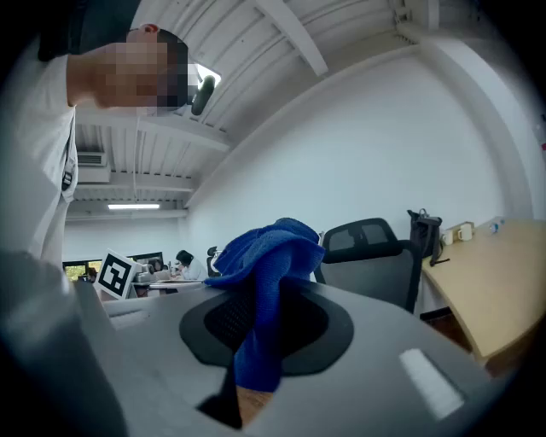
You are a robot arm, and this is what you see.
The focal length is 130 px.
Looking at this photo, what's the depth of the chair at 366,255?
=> 44.5 centimetres
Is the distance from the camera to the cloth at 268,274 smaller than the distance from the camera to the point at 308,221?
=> yes
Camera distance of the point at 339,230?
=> 52.5 centimetres
